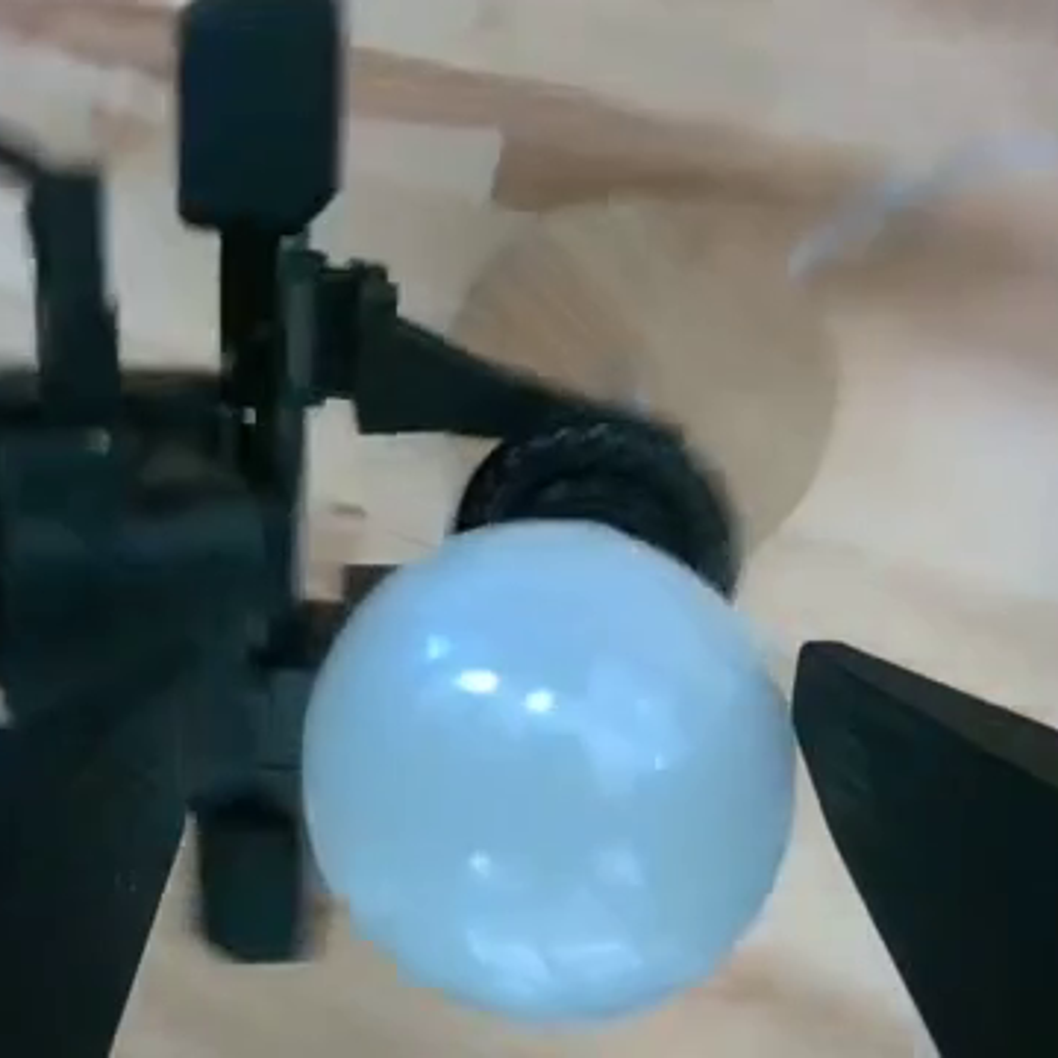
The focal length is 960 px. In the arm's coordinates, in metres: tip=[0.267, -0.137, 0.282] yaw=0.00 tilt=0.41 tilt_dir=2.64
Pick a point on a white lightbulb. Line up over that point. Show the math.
White lightbulb: at (551, 768)
Where the gripper would land: (530, 687)
Error right in the picture ~ 0.007 m
Error up in the picture ~ -0.003 m
Picture right, in the arm's axes = (cos(yaw), sin(yaw)) = (cos(0.00), sin(0.00)) = (1.000, 0.000)
Picture up, in the arm's axes = (-sin(yaw), cos(yaw)) = (0.000, 1.000)
Move = error right * picture right + error up * picture up = 0.007 * (1.000, 0.000) + (-0.003) * (0.000, 1.000) = (0.007, -0.003) m
Goal = tip + move = (0.267, -0.137) + (0.007, -0.003) = (0.274, -0.140) m
Distance to move = sqrt(0.007**2 + (-0.003)**2) = 0.008 m
Lined up before the move (within 0.02 m)? 0.008 < 0.02, so yes
